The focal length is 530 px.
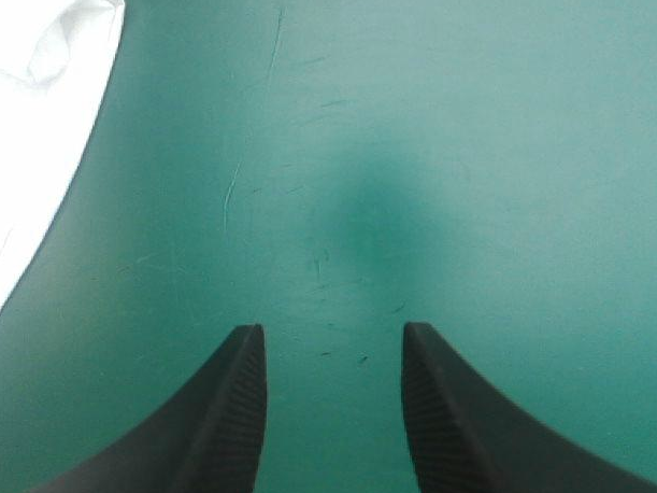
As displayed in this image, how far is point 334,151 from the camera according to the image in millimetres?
252

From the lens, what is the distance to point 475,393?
0.290 feet

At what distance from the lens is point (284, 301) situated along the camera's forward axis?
0.266 meters

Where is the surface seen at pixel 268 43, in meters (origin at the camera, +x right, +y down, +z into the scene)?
(-0.028, -0.095, 0.246)

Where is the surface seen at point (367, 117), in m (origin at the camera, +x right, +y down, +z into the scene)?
(0.018, -0.061, 0.249)

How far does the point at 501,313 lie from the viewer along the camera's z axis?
25.9 cm

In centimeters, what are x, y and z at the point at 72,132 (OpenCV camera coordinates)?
(-12.4, -5.5, 25.5)

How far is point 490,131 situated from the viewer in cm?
24.6

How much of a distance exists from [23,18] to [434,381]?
0.252m

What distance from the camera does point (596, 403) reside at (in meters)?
0.262

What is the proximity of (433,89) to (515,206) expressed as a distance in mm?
66

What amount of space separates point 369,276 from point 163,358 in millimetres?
114

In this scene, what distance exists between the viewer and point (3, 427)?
28.7 centimetres

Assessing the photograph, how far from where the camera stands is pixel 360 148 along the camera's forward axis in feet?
0.824

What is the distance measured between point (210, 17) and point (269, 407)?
19.3 cm

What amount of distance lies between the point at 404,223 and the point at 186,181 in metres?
0.109

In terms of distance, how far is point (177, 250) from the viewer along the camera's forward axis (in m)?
0.265

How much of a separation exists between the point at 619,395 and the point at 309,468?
0.156 m
